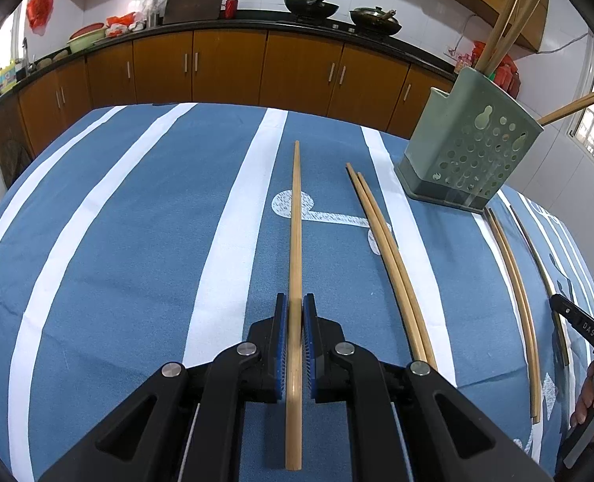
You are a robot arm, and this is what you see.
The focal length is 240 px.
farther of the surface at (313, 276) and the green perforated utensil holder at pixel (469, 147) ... green perforated utensil holder at pixel (469, 147)
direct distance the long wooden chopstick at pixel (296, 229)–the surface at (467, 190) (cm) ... 21
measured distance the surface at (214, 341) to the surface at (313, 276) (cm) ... 7
